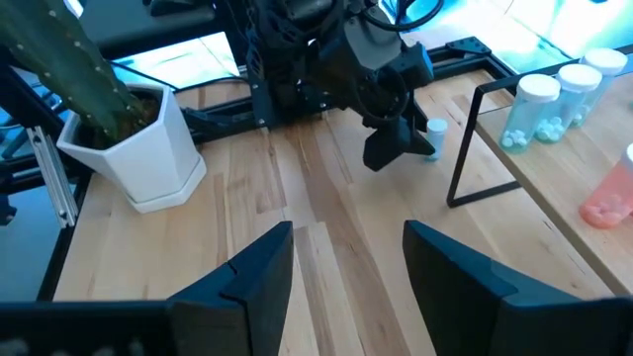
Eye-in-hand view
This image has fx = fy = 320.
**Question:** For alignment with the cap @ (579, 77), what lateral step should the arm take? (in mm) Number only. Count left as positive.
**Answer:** -176

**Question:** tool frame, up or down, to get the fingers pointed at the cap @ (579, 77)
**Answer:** up

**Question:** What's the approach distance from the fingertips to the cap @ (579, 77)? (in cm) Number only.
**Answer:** 15

